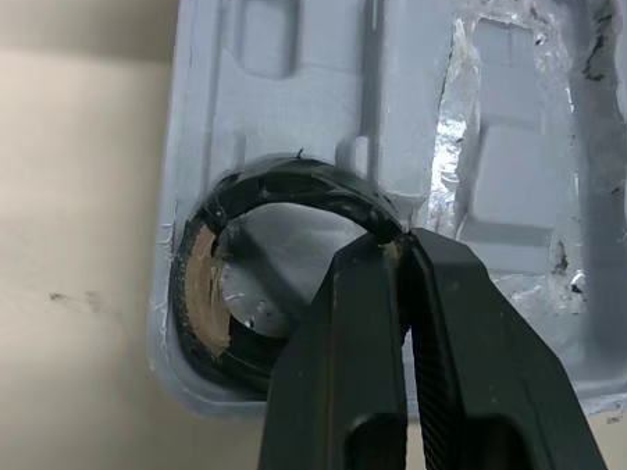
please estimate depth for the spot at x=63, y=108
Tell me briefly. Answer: Somewhere near 124 millimetres.
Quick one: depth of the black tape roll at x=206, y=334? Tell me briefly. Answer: Approximately 102 millimetres.
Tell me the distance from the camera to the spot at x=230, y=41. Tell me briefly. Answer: Looks like 119 millimetres.
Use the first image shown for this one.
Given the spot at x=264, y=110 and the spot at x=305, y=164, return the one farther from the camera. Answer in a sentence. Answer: That would be the spot at x=264, y=110.
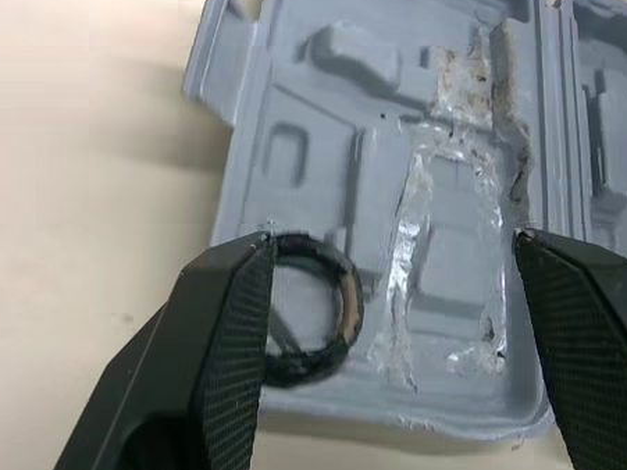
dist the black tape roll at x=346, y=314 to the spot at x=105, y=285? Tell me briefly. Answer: Looks like 75 millimetres.
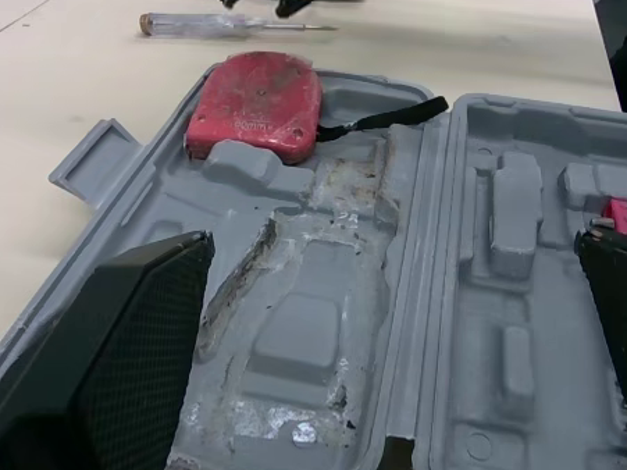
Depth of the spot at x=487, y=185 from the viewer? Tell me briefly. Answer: Estimated at 229 millimetres.
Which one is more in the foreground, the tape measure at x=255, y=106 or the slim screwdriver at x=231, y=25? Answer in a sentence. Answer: The tape measure sits closer.
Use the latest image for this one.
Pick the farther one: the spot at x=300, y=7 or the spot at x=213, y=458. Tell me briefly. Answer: Looks like the spot at x=300, y=7.
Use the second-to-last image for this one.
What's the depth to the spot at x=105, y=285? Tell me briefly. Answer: Somewhere near 176 millimetres.
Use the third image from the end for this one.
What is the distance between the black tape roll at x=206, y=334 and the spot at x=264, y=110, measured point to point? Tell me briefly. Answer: Just about 49 millimetres.
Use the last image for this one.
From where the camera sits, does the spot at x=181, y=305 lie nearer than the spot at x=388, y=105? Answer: yes
